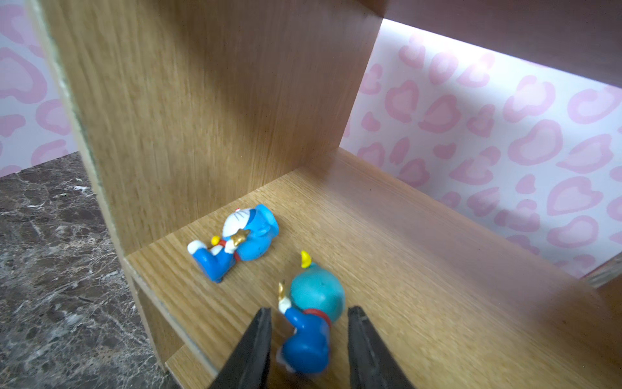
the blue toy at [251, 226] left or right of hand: Left
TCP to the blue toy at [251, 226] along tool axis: 0.04 m
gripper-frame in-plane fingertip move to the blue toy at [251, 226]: Left: 0.03 m, then up: 0.02 m
